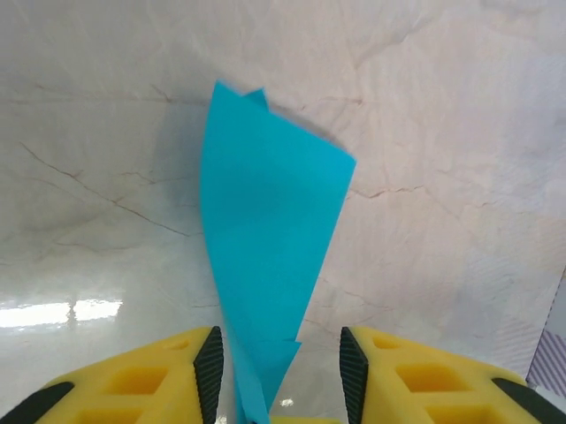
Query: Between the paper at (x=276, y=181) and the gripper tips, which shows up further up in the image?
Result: The paper at (x=276, y=181).
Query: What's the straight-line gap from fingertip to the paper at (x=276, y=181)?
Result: Approximately 78 millimeters.
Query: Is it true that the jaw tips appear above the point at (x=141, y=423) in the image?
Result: Yes.
